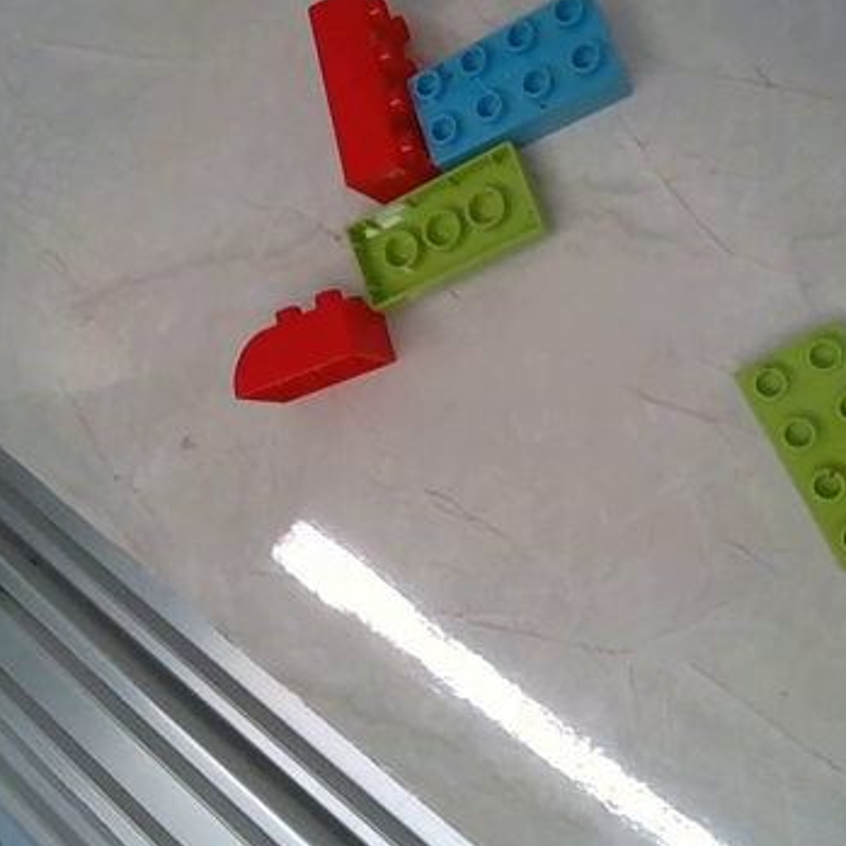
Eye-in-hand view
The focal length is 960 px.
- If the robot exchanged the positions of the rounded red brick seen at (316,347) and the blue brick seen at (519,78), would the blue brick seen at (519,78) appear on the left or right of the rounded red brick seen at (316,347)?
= left
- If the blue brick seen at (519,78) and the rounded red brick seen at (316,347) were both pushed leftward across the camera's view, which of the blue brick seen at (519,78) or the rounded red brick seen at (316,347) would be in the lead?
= the rounded red brick
